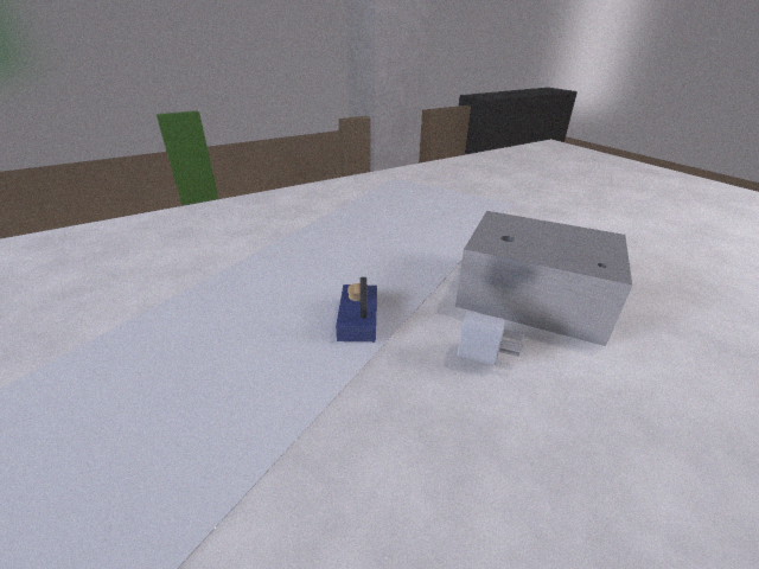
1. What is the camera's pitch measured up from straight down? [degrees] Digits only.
56
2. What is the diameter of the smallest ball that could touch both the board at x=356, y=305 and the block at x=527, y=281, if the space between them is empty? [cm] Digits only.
7.3
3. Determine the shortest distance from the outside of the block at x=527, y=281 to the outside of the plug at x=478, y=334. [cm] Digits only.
4.3
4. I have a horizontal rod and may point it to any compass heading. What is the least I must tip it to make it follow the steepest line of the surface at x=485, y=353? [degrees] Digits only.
89
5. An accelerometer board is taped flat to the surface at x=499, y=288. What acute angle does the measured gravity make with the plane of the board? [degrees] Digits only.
0
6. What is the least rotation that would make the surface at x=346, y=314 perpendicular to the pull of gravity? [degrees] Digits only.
0
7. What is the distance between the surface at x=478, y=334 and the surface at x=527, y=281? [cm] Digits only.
7.4
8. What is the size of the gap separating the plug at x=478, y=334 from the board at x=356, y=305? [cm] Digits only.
6.7
